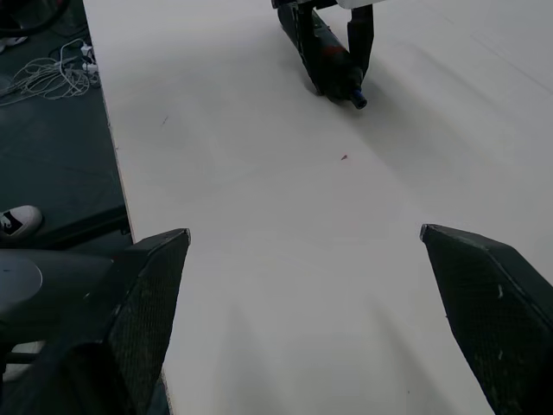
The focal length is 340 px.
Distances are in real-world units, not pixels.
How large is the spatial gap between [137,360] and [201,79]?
0.294 m

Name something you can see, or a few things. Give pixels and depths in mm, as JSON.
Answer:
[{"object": "screwdriver", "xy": [344, 79], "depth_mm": 284}]

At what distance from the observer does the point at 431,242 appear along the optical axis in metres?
0.099

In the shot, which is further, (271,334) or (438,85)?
(438,85)

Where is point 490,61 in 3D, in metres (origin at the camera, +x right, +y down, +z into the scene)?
(0.222, -0.149, 0.344)

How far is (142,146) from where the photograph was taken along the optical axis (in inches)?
10.67

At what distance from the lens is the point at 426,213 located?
23.7cm

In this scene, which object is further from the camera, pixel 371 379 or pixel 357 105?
pixel 357 105

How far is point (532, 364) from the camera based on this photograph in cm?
6.0

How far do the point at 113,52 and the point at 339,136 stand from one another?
0.248m

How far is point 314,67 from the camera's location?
0.291 m

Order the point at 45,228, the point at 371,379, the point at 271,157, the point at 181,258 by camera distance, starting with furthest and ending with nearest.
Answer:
the point at 45,228 → the point at 271,157 → the point at 371,379 → the point at 181,258

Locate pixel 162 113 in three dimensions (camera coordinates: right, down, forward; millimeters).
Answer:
(-94, -81, 292)

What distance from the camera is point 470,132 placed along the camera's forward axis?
28.4 cm

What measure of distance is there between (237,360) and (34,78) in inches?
67.37

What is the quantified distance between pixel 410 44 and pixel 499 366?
36.6cm

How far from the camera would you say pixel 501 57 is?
1.148 feet

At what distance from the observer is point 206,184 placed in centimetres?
25.2
